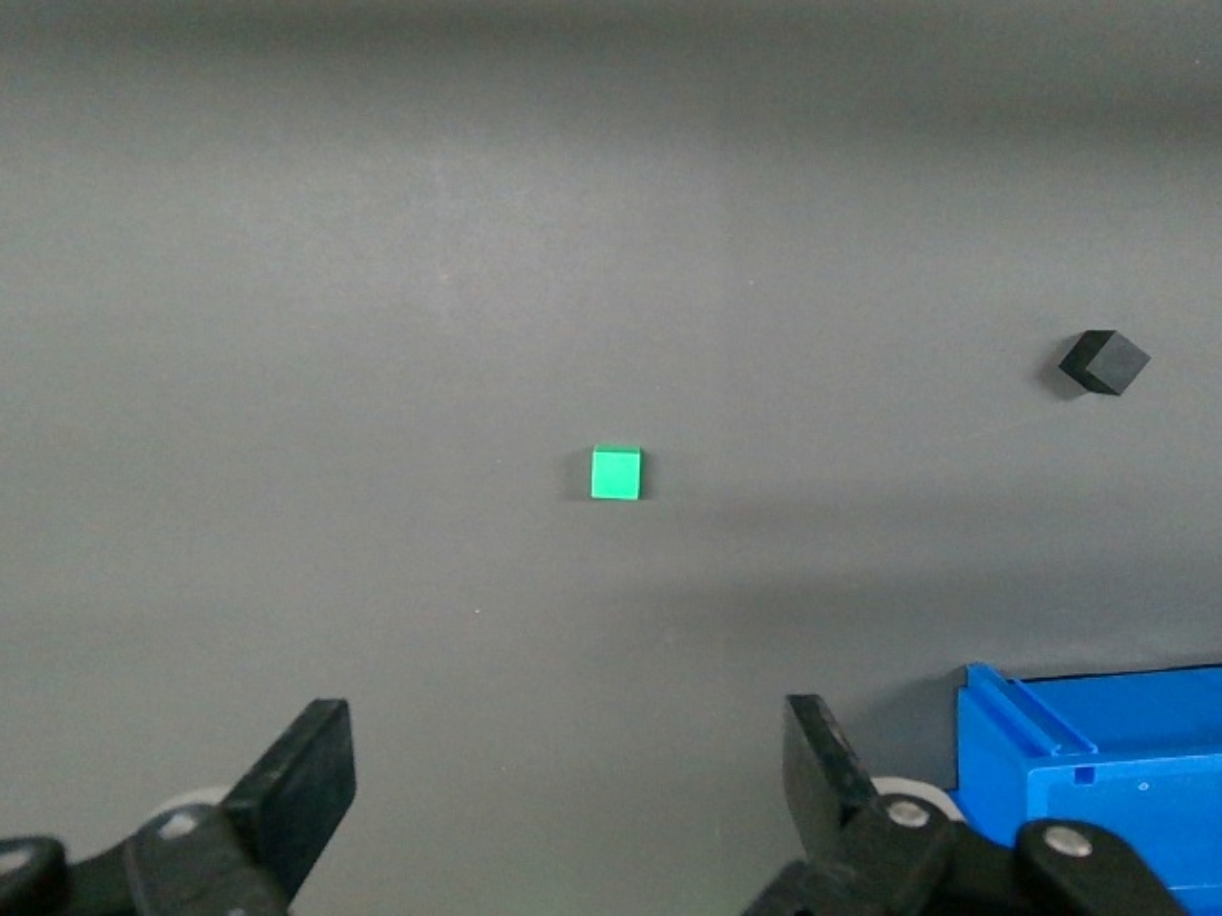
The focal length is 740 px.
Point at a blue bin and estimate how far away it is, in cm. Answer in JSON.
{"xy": [1068, 754], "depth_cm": 46.0}
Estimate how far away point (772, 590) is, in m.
0.598
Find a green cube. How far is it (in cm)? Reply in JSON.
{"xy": [615, 476], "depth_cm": 56.0}
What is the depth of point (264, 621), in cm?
60.1
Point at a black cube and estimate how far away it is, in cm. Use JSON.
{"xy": [1104, 359], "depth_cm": 54.8}
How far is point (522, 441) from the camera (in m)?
0.580
